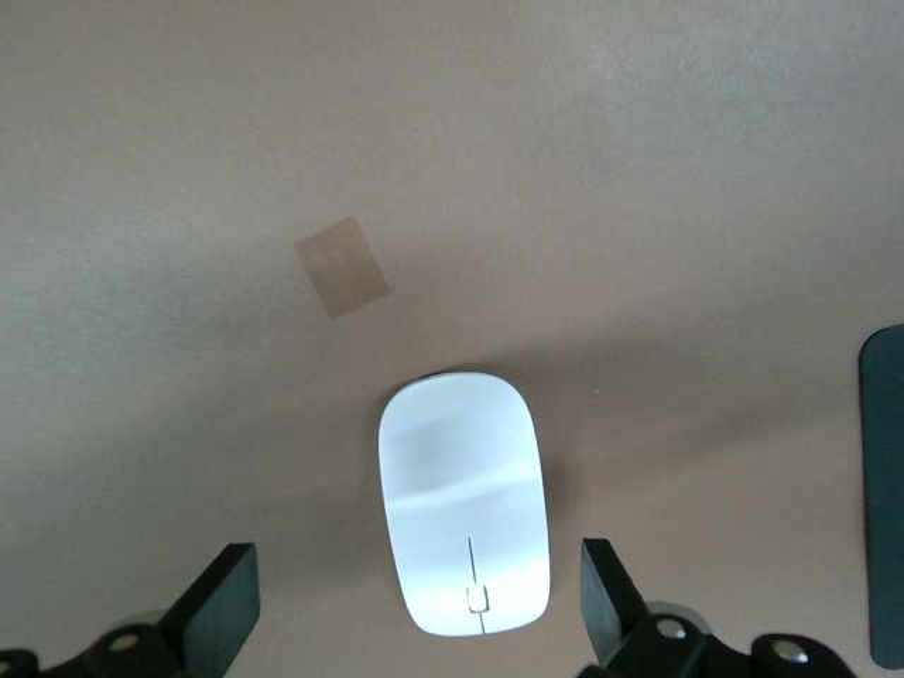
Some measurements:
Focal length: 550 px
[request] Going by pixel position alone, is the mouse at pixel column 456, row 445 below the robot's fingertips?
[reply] no
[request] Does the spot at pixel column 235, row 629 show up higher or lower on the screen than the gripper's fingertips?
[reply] lower
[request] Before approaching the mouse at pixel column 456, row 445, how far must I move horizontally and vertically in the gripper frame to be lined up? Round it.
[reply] right 1 cm; up 2 cm
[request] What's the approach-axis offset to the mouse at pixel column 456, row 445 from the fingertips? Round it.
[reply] approx. 4 cm
